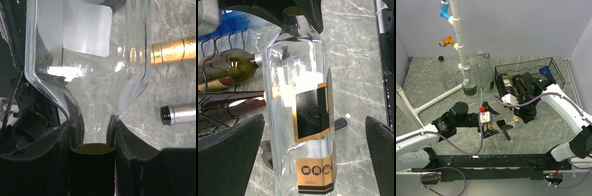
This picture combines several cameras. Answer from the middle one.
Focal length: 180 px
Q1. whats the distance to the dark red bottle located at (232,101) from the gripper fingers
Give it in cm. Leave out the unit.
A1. 24.1

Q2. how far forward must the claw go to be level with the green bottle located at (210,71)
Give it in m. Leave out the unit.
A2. 0.183

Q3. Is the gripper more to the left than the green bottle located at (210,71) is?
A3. no

